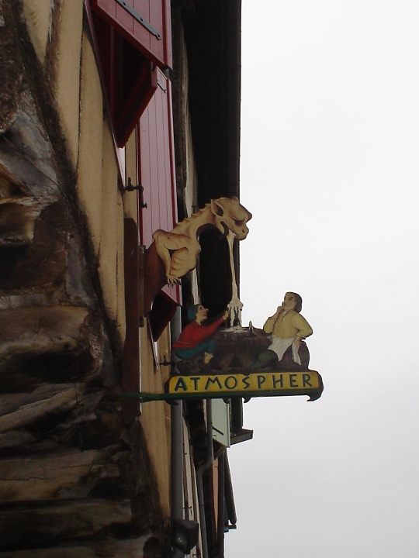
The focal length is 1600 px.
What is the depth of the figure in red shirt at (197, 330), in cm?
780.9
